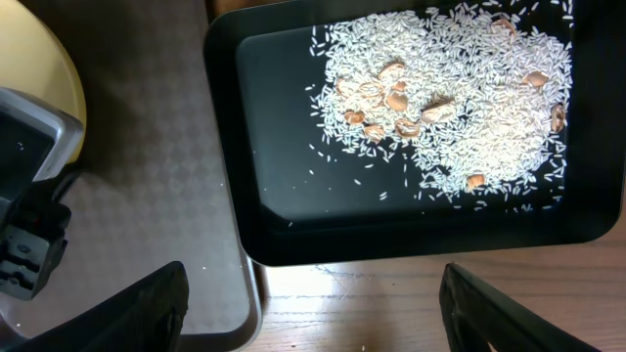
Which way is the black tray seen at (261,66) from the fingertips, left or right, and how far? Left: 39 mm.
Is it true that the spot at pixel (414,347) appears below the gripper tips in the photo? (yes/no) Yes.
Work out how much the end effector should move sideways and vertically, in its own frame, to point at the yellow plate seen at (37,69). Left: 225 mm, then up: 42 mm.
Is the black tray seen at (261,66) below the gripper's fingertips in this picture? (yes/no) No.
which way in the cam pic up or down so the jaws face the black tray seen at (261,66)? Up.
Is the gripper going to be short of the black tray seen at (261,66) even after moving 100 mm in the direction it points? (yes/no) Yes.
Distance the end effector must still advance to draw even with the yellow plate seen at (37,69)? 197 mm.
